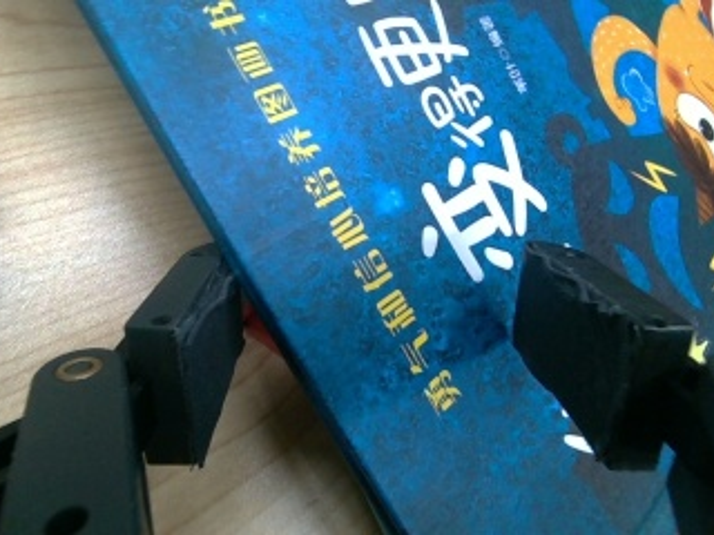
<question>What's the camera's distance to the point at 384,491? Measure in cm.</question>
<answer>8.4 cm.</answer>
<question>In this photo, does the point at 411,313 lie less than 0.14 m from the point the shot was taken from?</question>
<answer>yes</answer>
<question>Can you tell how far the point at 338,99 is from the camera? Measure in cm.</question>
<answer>Its depth is about 9.3 cm.</answer>
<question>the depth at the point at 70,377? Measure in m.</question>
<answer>Looks like 0.061 m.</answer>
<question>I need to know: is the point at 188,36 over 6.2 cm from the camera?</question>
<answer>yes</answer>
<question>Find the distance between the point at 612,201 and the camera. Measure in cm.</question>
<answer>Maybe 13.2 cm.</answer>
